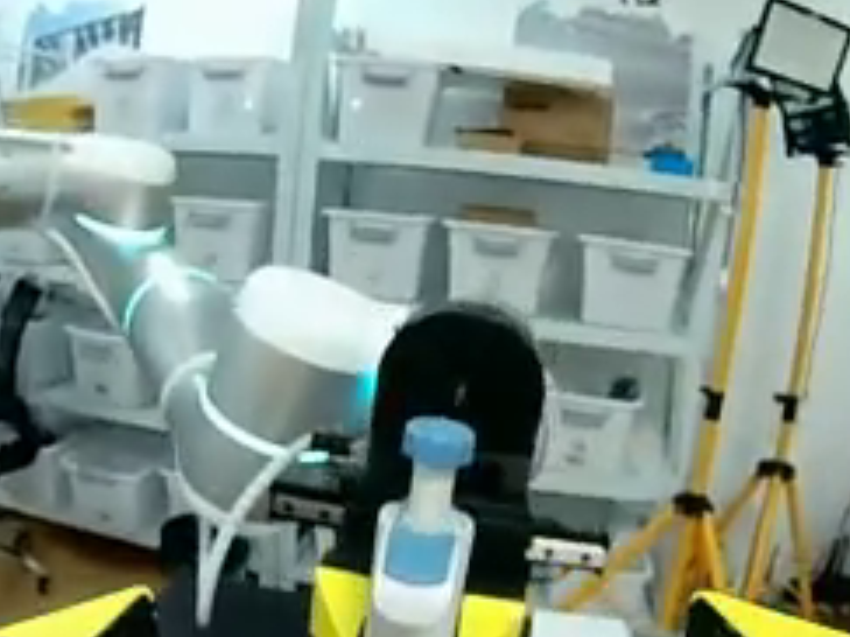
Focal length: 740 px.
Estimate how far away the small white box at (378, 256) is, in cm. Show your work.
Real span ~ 24.5 cm
Opposite edges: (330, 252), (421, 260)
Apparent span = sqrt((421 - 330)**2 + (260 - 252)**2) = 91 px
Distance from the camera = focal length * real span / apparent span = 740 * 24.5 / 91 = 199.2 cm
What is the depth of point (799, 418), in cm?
233.5
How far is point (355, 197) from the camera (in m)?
2.387
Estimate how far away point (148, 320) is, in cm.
57.5
